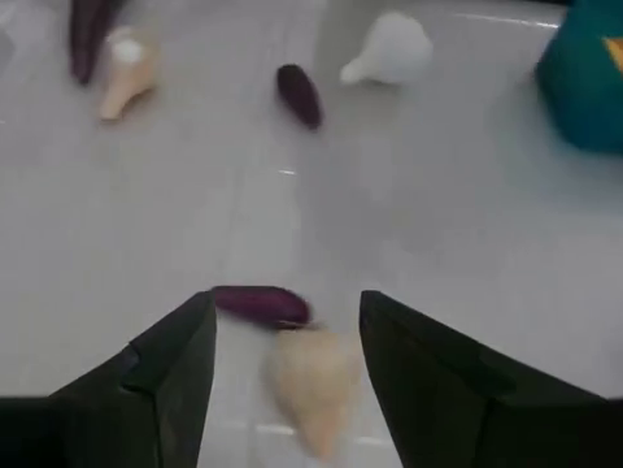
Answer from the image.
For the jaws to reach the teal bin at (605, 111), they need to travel 0.252 metres to the right, 0.034 metres up and 0.229 metres forward.
